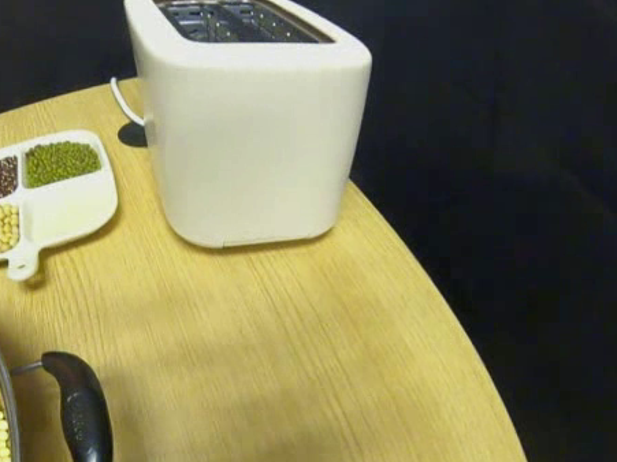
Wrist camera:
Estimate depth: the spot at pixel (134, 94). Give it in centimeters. 45.8
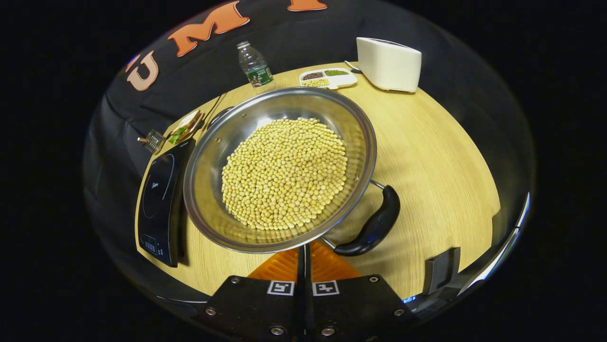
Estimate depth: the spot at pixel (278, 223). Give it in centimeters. 16.2
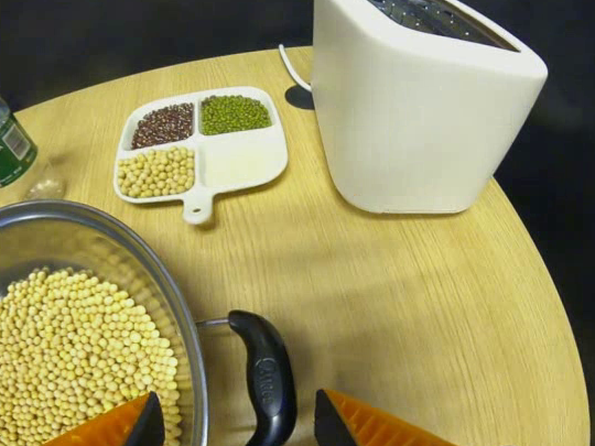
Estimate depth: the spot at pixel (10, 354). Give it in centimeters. 17.8
